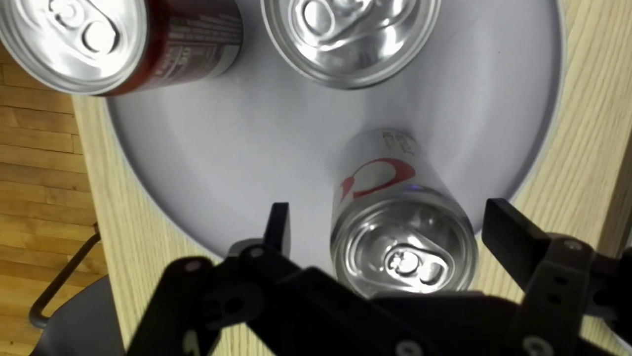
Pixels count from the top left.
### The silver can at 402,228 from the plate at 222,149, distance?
14.6 centimeters

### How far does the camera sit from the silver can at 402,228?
13.2 centimeters

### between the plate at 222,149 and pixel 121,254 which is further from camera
Pixel 121,254

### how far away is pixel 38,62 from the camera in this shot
12.5 centimeters

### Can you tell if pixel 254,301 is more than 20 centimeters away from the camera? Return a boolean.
False

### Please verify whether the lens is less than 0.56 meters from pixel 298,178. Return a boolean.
True

